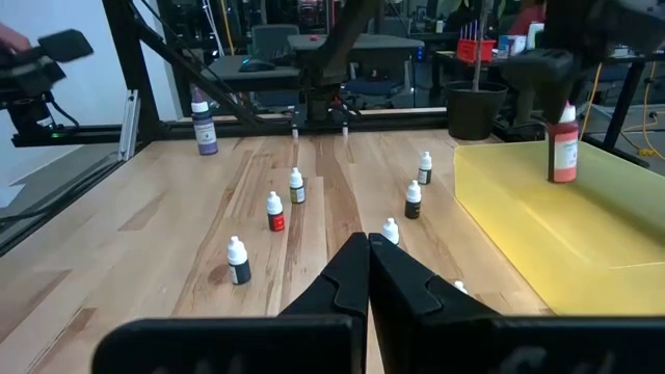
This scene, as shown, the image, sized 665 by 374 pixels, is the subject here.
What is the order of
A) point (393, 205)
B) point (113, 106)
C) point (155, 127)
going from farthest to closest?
point (113, 106) → point (155, 127) → point (393, 205)

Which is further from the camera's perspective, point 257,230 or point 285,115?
point 285,115

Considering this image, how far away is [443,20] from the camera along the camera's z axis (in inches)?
117.59

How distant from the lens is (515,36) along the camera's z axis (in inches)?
81.05

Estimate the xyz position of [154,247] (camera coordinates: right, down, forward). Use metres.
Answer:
(-0.206, 0.068, 0.384)

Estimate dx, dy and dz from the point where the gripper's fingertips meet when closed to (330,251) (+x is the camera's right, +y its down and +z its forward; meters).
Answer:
(-0.014, 0.050, 0.258)

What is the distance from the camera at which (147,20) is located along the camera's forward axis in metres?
0.73

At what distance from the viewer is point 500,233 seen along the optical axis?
35.6 centimetres

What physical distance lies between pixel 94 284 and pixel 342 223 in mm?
267

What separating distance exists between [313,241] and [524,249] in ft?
0.70

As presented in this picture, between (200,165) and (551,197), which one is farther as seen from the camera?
(200,165)

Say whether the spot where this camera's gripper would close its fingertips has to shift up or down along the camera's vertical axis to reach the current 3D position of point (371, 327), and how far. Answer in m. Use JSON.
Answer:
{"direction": "down", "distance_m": 0.095}

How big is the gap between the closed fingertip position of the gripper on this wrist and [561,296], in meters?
0.25

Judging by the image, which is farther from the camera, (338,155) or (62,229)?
(338,155)

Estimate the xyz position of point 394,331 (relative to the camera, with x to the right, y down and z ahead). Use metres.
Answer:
(0.013, 0.031, 0.072)

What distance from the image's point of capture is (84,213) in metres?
0.46

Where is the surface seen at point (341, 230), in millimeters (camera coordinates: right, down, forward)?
(8, 50, 404)

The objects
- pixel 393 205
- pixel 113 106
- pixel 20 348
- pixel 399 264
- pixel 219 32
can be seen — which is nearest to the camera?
pixel 399 264

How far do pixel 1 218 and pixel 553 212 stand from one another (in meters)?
0.71

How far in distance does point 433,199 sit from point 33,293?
456mm

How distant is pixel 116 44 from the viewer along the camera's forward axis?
0.63m

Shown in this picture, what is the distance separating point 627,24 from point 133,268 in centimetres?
53.6

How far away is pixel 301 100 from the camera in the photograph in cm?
73.4

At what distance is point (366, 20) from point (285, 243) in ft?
1.33

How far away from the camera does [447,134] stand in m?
0.70

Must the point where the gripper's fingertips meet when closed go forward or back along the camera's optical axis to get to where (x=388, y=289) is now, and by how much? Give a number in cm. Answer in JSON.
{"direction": "back", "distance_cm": 3.3}

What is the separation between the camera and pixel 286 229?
410mm
